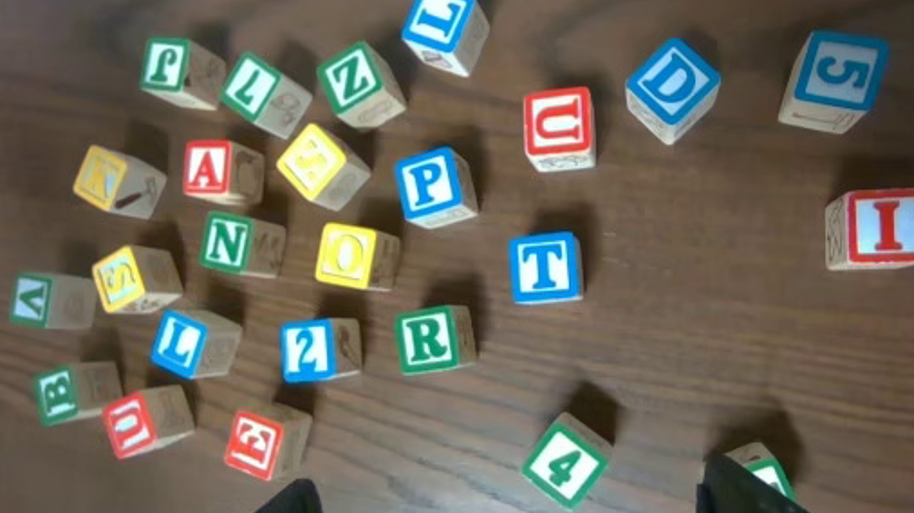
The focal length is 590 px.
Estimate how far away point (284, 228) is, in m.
0.334
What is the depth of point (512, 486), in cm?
29.9
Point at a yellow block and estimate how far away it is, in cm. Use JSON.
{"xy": [313, 159], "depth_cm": 29.9}
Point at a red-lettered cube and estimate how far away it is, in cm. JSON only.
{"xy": [880, 239], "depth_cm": 23.3}
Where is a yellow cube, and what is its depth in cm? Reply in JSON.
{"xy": [358, 261], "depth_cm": 29.1}
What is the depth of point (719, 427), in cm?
27.5
